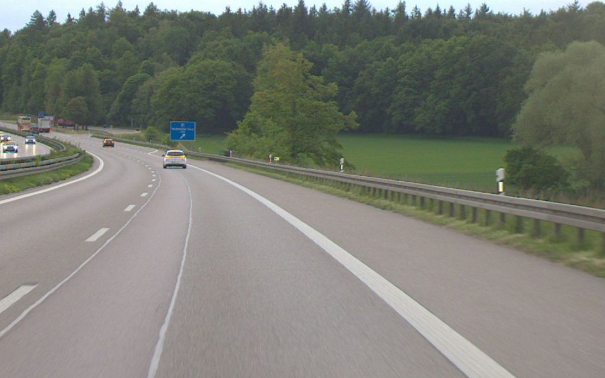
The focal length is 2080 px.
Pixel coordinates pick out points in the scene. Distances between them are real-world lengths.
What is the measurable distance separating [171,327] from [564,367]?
4116 mm

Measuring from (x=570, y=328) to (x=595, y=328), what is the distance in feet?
0.84

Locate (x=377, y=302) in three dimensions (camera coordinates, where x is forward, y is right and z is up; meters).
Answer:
(20.29, 0.74, -1.10)

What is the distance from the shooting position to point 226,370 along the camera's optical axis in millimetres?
14009

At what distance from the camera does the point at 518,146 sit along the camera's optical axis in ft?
128

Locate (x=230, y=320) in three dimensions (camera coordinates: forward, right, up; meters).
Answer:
(18.14, -0.63, -1.14)

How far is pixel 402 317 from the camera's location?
1856cm

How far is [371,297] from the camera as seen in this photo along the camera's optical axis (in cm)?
2095

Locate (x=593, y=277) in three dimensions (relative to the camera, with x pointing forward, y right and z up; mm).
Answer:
(24631, 3430, -1034)

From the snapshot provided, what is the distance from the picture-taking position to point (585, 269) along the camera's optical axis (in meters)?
26.2

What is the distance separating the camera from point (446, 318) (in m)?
18.6

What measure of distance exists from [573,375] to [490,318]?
449 centimetres

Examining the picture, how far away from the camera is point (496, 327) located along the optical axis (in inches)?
692

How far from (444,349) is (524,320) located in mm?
2915

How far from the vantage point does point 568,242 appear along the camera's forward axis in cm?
3154

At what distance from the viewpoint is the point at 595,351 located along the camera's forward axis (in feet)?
51.3
